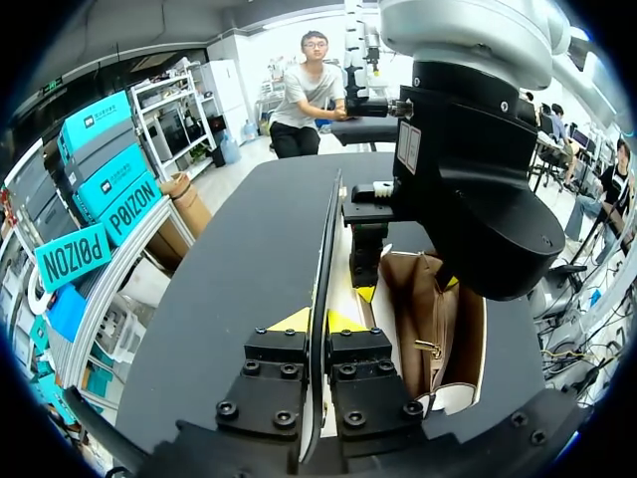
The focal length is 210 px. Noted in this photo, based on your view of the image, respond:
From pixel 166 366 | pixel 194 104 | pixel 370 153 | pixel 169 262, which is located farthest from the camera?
pixel 194 104

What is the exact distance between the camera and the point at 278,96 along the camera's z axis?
389.6cm

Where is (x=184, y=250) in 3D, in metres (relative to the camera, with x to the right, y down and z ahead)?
(-0.793, 0.079, 1.073)

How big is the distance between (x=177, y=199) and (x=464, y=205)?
1084 millimetres

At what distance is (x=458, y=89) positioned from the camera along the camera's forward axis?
6.6 cm

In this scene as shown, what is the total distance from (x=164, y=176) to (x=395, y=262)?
9.161 feet

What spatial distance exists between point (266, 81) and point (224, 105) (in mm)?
1398

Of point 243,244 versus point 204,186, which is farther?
point 204,186

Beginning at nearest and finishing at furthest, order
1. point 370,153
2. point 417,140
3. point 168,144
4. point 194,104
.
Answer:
1. point 417,140
2. point 370,153
3. point 168,144
4. point 194,104

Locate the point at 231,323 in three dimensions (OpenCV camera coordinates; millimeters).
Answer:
(-136, 135, 292)

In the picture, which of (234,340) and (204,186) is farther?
(204,186)

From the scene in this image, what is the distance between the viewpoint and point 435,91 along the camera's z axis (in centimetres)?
7.2

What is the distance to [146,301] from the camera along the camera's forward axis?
3.002 feet

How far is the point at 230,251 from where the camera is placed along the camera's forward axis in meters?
0.414

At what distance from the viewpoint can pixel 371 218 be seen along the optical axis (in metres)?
0.129

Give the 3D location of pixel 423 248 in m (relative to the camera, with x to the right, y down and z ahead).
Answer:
(0.183, 0.020, 0.335)

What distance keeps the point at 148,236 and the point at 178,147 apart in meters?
2.764

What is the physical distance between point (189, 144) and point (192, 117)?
0.582 meters

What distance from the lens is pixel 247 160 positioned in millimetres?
3322

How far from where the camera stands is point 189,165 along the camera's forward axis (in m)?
3.316

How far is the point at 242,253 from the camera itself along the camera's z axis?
1.327ft

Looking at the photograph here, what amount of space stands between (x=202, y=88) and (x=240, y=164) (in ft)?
6.375
